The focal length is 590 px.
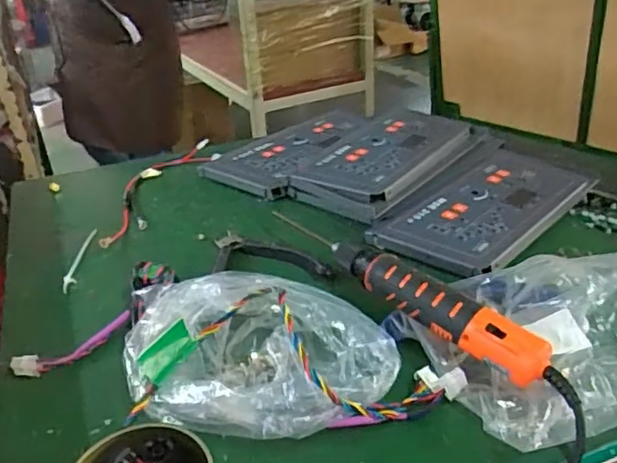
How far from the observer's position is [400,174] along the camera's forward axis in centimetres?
75.5

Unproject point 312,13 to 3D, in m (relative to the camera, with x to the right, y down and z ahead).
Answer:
(0.014, -0.725, 1.970)

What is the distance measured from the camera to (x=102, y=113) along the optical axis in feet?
5.76

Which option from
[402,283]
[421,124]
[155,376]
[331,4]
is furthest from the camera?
[331,4]

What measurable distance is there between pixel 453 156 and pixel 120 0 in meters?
1.09

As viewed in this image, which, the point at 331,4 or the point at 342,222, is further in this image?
the point at 331,4

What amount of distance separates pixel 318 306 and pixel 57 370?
9.44 inches

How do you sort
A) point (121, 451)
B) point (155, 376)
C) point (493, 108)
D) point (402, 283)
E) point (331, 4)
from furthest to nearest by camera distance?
point (331, 4)
point (493, 108)
point (402, 283)
point (155, 376)
point (121, 451)

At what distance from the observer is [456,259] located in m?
0.62

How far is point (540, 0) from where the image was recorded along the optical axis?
1343mm

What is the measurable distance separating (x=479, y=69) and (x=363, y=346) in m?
1.27

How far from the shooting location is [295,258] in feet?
2.12

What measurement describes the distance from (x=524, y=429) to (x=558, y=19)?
1187 mm

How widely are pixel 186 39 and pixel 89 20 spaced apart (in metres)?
1.24

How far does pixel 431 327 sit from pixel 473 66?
125.1 centimetres

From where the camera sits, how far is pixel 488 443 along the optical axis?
1.449ft

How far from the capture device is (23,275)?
66.7 centimetres

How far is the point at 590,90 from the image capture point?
1401mm

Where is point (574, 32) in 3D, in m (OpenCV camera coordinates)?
(0.604, -0.452, 1.344)

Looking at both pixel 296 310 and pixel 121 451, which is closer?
pixel 121 451

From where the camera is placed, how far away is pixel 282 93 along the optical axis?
2.11 meters

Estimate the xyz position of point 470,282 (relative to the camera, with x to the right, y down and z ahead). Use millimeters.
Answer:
(154, 48, 562)

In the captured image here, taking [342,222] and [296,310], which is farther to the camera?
[342,222]
